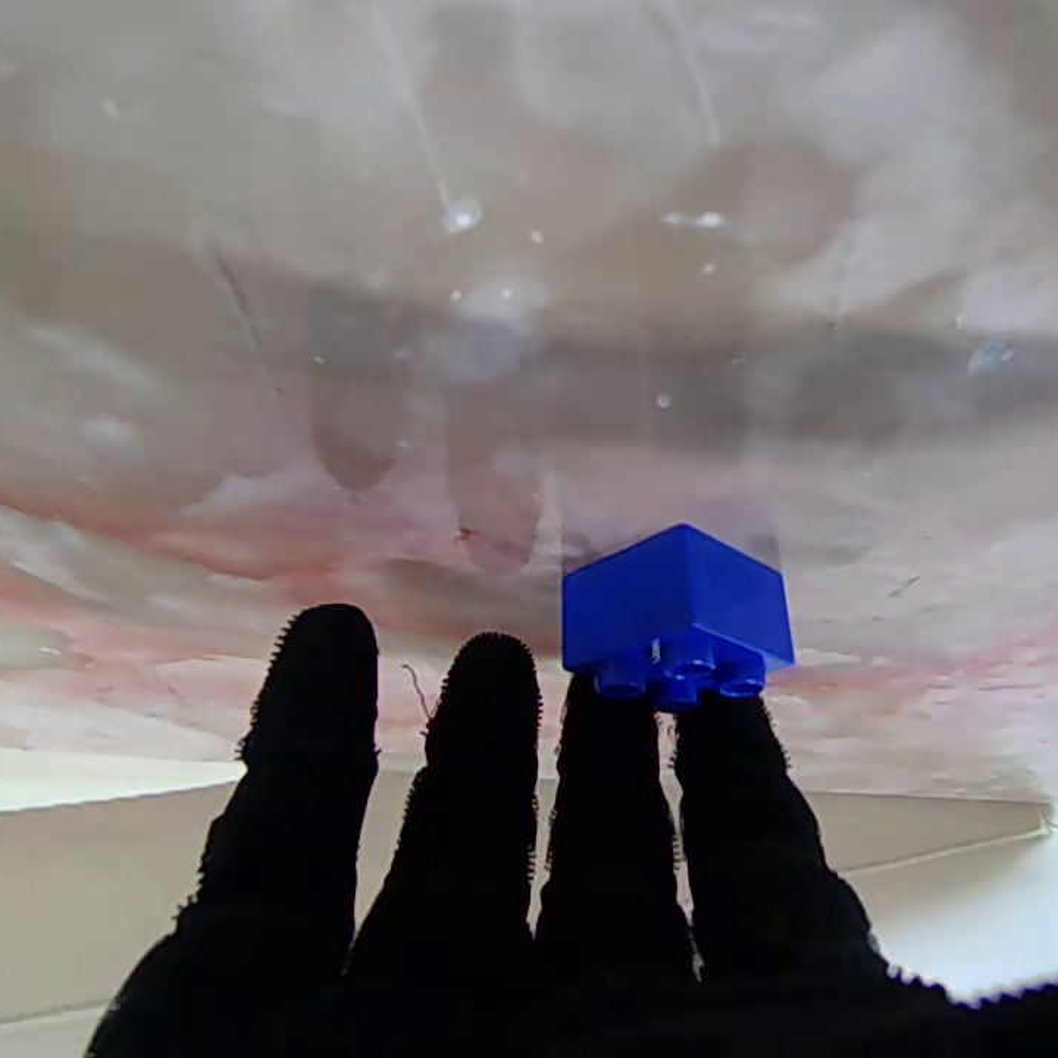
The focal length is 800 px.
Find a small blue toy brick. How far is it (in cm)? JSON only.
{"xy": [673, 607], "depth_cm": 12.7}
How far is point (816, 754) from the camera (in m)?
0.315
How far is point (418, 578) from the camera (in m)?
0.168
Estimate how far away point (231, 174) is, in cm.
8.2
